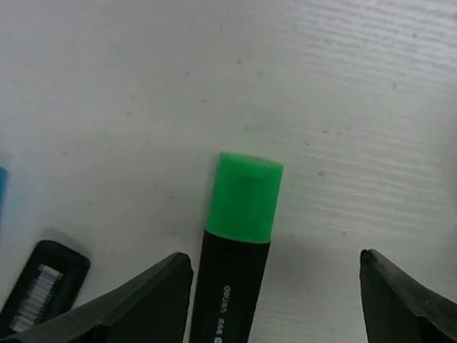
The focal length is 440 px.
Would you say the green marker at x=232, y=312 is less than 2 cm from the gripper's fingertips? (yes/no)
no
